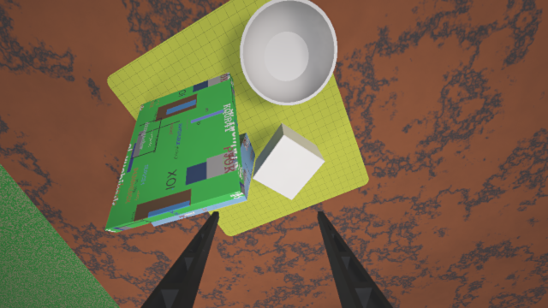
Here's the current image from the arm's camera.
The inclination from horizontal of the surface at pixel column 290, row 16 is 53°.
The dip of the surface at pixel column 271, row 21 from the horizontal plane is 53°.
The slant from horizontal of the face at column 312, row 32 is 50°.
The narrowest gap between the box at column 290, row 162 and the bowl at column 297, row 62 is 3.0 cm.
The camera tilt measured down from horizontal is 66°.
